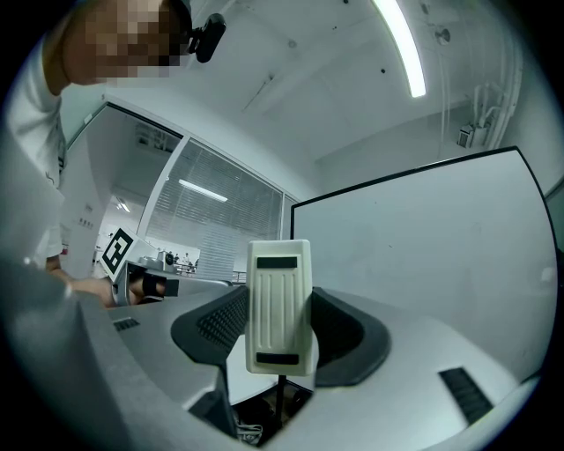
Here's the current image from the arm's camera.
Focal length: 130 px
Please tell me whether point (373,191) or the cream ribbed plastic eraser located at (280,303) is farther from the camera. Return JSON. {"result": "point (373,191)"}
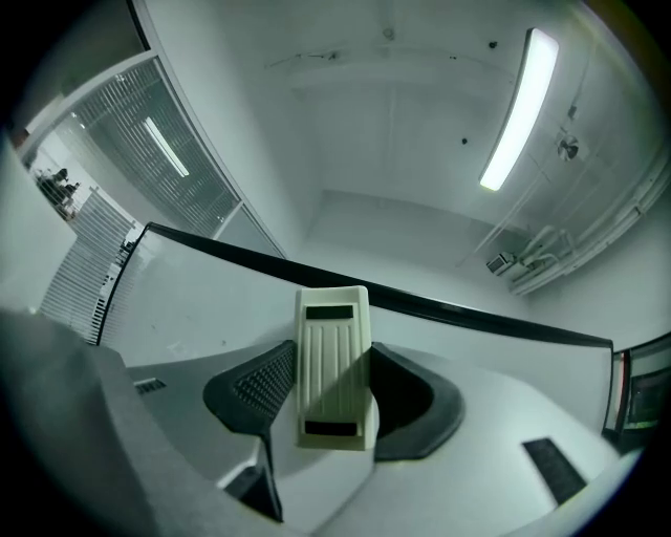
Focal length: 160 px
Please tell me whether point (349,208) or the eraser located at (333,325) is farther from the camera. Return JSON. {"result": "point (349,208)"}
